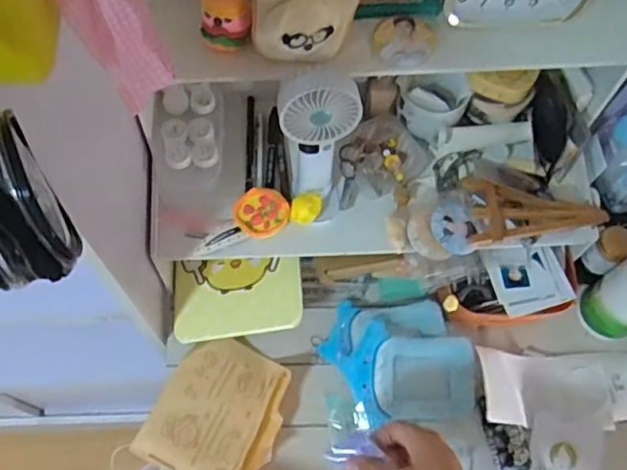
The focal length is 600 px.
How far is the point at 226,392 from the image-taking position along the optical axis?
65.9 cm

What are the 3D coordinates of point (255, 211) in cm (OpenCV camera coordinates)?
(-6.2, -2.4, 63.0)

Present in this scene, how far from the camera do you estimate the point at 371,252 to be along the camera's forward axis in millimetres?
625

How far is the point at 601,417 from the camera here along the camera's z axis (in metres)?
0.666

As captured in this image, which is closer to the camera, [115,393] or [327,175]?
[327,175]

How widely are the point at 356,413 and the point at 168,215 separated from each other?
0.293 m

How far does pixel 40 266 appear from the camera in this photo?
0.786 feet

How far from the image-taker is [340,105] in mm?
532

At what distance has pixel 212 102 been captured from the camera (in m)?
0.645

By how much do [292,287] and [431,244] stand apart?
6.12 inches

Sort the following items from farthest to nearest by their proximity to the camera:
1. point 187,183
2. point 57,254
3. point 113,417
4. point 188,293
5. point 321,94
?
point 113,417 > point 188,293 > point 187,183 > point 321,94 > point 57,254

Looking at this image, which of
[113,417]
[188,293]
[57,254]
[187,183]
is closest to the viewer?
[57,254]

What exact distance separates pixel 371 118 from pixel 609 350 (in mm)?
383

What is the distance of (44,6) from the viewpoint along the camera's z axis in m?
0.243

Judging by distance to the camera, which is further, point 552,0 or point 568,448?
point 568,448

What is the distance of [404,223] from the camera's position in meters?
0.626

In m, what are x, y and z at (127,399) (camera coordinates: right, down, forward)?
(-0.396, 0.351, 1.245)

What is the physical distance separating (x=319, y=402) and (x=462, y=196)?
10.79 inches

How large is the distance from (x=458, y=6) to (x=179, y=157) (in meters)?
0.304

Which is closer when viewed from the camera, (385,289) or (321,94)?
(321,94)

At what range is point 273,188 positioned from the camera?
65.2 cm

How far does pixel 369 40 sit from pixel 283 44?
0.090 meters

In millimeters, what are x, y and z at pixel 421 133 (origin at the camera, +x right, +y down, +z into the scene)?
(118, -112, 667)
